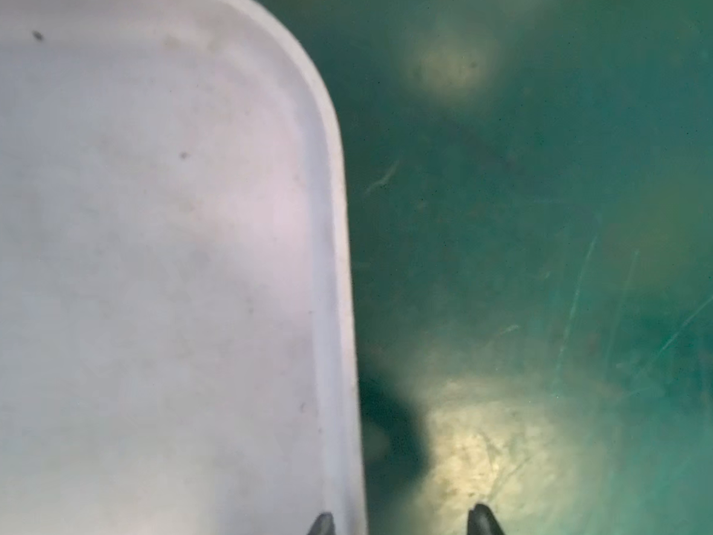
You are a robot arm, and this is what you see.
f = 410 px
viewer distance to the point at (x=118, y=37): 9.5 cm.
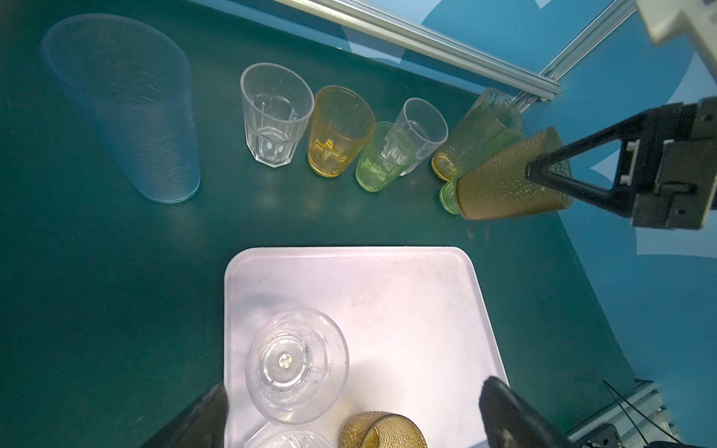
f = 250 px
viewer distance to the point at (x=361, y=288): 34.2 cm.
